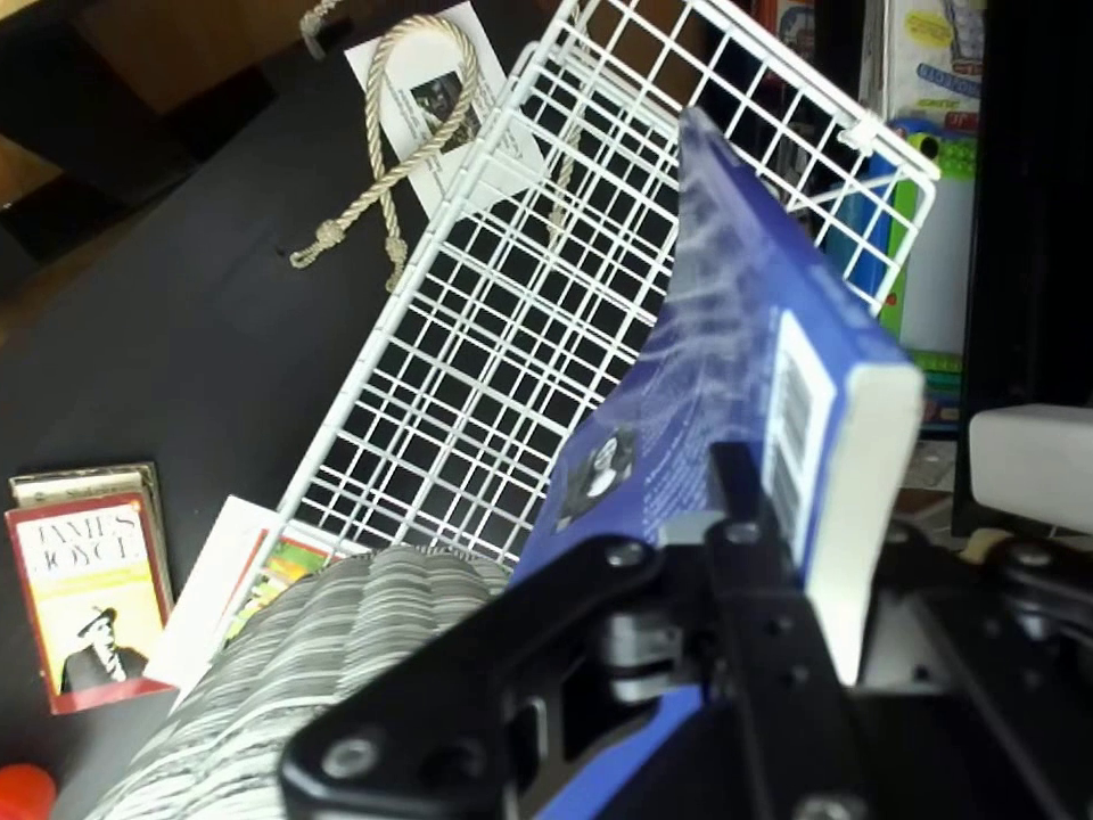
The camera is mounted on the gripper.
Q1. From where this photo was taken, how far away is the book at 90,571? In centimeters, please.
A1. 71.9

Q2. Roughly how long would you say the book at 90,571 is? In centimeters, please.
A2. 18.0

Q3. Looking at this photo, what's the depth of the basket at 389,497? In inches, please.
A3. 31.0

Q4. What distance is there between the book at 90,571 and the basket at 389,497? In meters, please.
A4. 0.255

